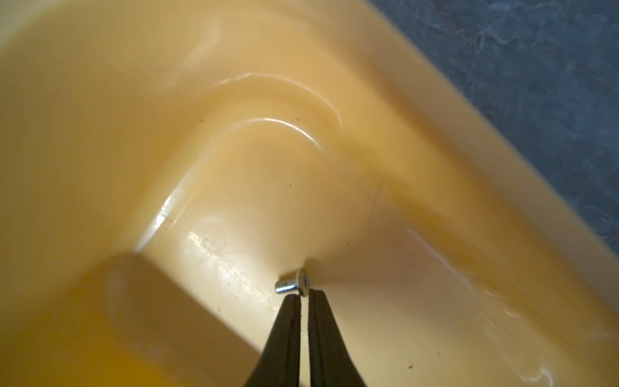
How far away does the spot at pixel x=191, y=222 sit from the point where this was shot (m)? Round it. 0.11 metres
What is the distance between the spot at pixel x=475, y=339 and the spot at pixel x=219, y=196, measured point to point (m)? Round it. 0.14 metres
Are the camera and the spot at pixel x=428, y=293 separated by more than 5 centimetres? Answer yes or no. yes
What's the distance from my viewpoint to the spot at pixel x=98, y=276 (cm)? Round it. 10 centimetres
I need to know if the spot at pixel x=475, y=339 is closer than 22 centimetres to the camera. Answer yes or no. yes
